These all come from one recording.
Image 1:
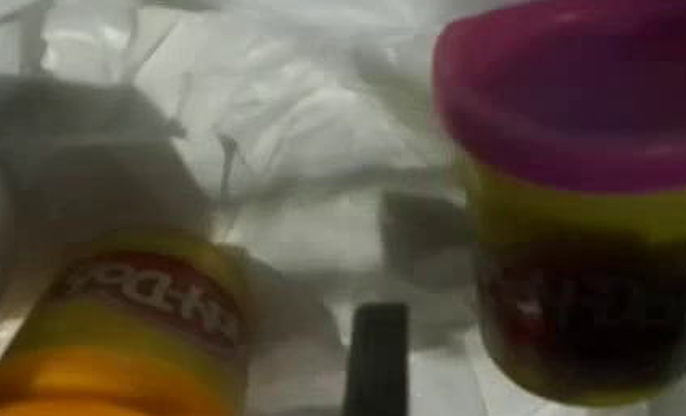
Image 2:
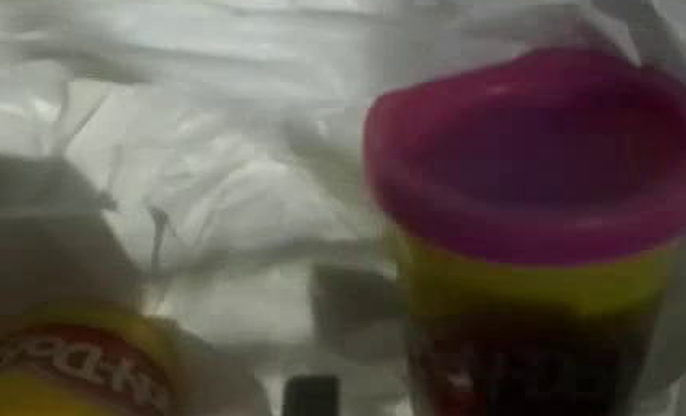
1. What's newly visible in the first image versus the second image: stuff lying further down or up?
down
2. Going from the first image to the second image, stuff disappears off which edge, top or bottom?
bottom
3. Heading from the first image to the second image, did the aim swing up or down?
up
